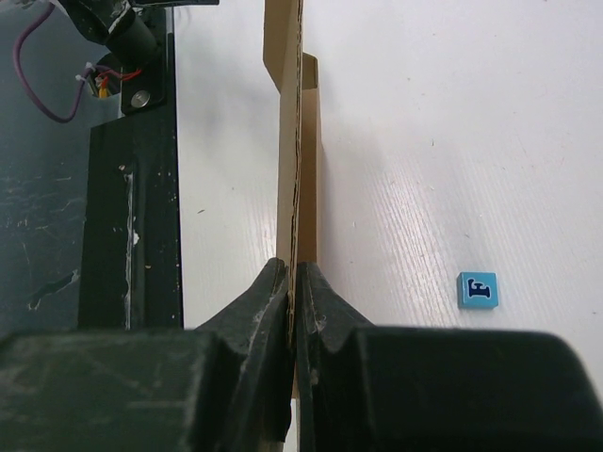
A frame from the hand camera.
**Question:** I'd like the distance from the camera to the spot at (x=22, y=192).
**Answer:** 53 centimetres.

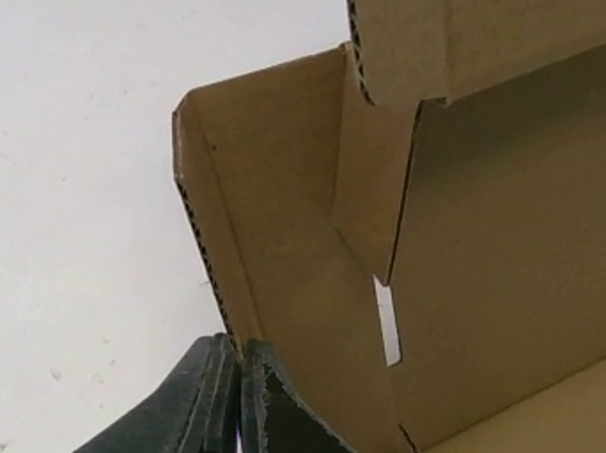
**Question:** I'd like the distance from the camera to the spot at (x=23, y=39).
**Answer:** 37 centimetres.

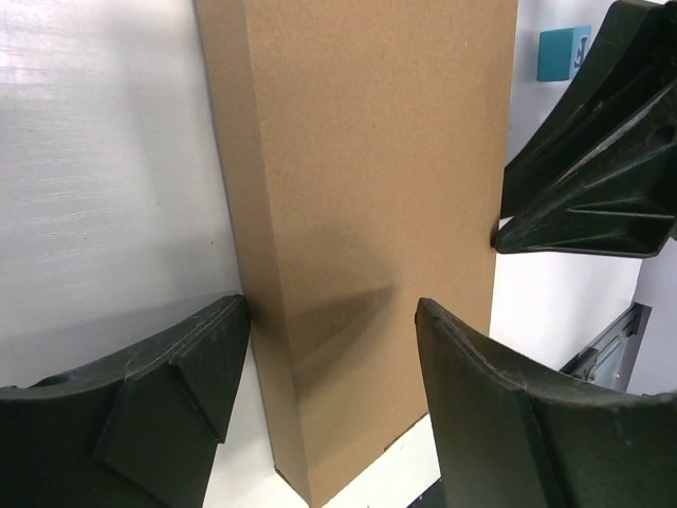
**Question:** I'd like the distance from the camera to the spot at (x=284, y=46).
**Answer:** 10 centimetres.

